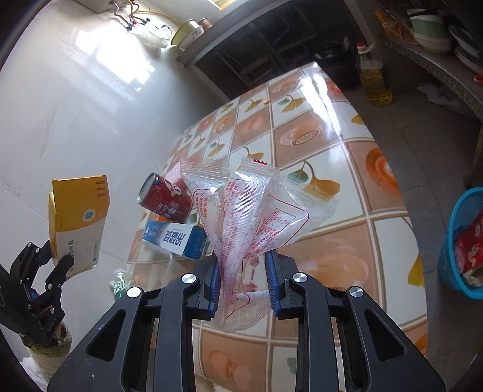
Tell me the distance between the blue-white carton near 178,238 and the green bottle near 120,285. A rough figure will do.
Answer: ~19 centimetres
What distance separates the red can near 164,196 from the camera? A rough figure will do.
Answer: ~29 centimetres
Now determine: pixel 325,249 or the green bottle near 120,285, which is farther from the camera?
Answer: the green bottle near 120,285
